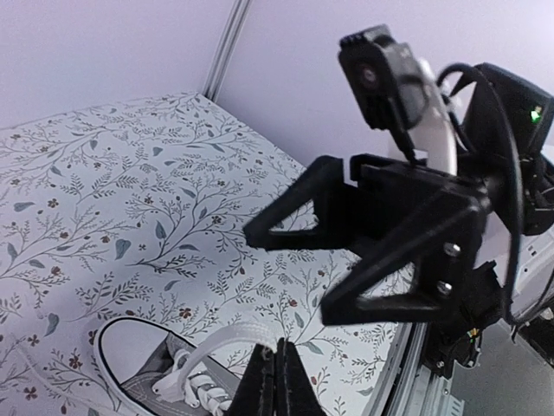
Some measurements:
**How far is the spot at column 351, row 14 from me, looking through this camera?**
52.5 cm

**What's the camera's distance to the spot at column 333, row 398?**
28.8 cm

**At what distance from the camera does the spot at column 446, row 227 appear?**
10.6 cm

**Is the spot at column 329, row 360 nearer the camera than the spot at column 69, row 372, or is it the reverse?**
The spot at column 69, row 372

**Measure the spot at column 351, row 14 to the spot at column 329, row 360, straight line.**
63.5 cm

